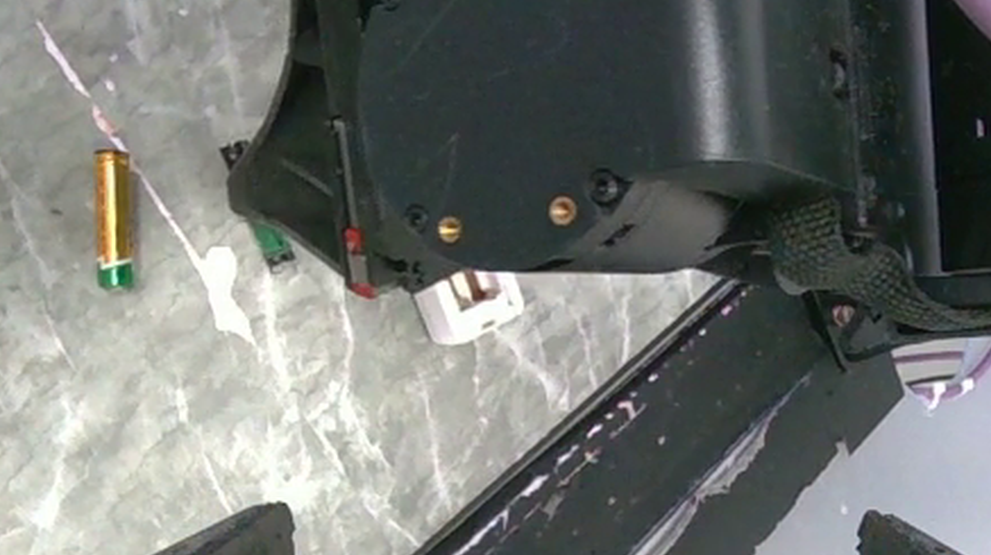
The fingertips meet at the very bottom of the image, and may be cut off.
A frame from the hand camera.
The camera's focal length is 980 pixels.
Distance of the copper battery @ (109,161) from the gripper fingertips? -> About 0.234m.
